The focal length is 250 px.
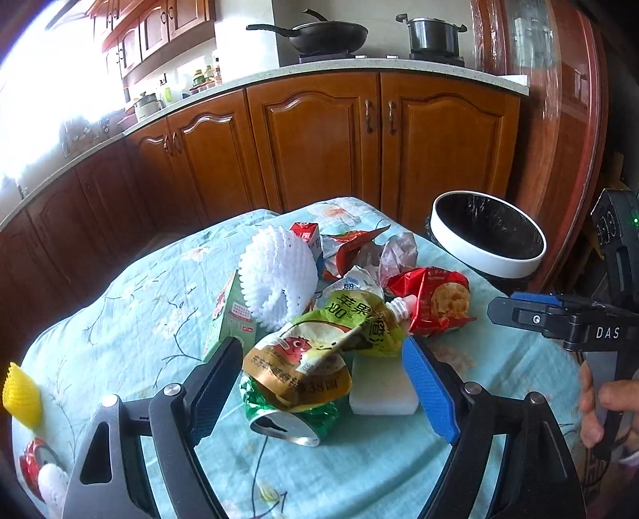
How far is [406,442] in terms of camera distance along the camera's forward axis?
0.482ft

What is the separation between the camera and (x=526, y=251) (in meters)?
0.321

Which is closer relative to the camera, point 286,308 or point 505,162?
point 286,308

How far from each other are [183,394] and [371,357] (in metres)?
0.137

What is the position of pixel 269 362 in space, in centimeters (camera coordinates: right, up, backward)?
(-3.0, -5.1, -13.1)

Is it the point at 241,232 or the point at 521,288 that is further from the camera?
the point at 241,232

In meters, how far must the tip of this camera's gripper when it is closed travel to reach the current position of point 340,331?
0.028

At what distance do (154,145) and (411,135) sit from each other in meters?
1.186

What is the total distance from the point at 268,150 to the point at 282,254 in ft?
2.584

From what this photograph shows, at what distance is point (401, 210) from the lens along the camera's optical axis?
0.846 metres

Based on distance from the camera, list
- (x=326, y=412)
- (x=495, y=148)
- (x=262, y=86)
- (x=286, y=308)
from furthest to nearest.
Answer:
(x=262, y=86) > (x=495, y=148) > (x=286, y=308) > (x=326, y=412)

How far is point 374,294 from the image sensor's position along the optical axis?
0.211 m

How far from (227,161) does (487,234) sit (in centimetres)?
95.4

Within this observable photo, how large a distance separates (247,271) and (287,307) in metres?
0.044

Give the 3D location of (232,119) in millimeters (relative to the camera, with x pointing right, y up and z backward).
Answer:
(-344, 581, -754)

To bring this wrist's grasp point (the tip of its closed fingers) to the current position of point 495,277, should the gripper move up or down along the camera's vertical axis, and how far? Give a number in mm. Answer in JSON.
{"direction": "up", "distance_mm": 29}

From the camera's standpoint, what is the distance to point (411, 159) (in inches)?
27.66

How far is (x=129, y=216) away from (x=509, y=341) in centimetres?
166.6

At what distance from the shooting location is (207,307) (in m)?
0.276

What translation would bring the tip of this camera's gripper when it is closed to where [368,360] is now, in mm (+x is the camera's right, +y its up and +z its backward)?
(33, -30, -43)

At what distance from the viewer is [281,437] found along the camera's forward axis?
0.522 feet

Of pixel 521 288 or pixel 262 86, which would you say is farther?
pixel 262 86

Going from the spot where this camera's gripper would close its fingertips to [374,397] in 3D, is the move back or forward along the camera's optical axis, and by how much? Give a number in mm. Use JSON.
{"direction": "forward", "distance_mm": 23}

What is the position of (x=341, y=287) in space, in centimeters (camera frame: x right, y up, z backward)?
(1.6, -1.3, -22.7)

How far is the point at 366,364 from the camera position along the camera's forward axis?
17.1 cm

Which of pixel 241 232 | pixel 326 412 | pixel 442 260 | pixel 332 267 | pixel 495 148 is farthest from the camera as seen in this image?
pixel 495 148

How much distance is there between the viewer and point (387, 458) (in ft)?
0.461
